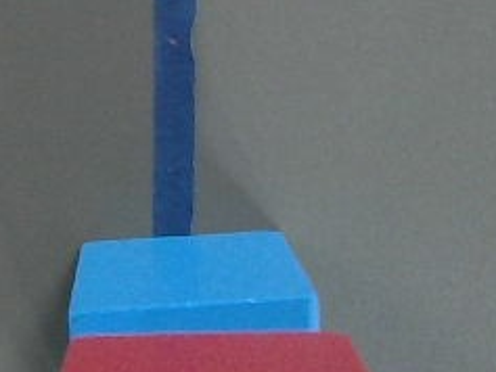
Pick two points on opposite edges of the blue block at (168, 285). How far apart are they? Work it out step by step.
Physical size ≈ 5.0 cm
Endpoints: (72, 289), (311, 280)
Size in the image = √((311 − 72)² + (289 − 280)²) = 239 px
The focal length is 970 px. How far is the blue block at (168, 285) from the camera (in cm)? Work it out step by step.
Depth = focal length × physical size / size in the image = 970 × 5.0 / 239 = 20.3 cm
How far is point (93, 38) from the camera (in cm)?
23.1
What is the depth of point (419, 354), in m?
0.242
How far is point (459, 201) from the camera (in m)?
0.238
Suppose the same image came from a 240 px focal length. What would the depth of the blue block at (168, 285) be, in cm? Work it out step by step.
Depth = focal length × physical size / size in the image = 240 × 5.0 / 239 = 5.0 cm
